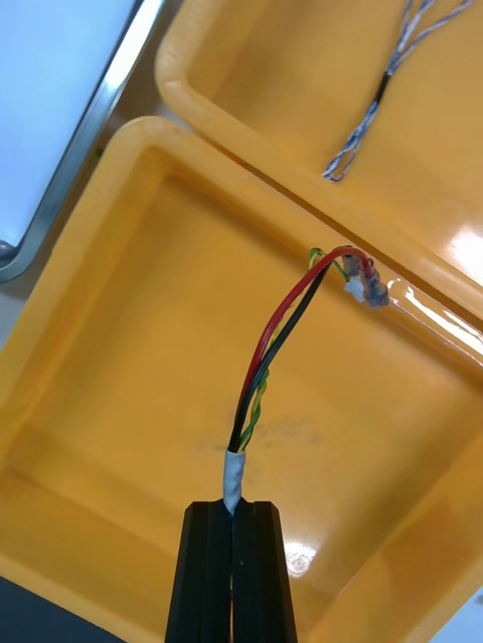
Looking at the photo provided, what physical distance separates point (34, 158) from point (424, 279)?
259mm

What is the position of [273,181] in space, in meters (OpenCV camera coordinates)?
(0.021, -0.074, 0.209)

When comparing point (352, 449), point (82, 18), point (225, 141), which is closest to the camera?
point (225, 141)

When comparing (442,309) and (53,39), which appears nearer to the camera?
(442,309)

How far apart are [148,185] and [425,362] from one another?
23.2 cm

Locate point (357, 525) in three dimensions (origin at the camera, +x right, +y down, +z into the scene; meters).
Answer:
(0.103, 0.169, 0.324)

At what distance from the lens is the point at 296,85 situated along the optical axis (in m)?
0.25

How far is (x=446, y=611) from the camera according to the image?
26.5 centimetres

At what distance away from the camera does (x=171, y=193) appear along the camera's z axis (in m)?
0.27

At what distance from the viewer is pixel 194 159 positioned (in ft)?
0.67

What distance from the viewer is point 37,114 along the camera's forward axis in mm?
260

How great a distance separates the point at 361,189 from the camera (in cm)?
26.8

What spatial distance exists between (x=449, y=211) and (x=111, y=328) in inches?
9.90

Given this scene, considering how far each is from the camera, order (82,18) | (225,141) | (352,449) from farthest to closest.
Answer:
1. (352,449)
2. (82,18)
3. (225,141)

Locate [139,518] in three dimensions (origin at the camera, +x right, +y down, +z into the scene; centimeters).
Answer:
(-7.7, 16.4, 32.6)

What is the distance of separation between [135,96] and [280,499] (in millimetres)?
316

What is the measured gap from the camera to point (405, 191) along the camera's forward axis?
0.877 feet

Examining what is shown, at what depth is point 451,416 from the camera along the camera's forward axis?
30.2 centimetres

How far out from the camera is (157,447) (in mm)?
312

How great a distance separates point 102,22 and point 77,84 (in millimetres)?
40

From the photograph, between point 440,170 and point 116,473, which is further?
point 116,473

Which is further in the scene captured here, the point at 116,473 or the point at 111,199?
the point at 116,473
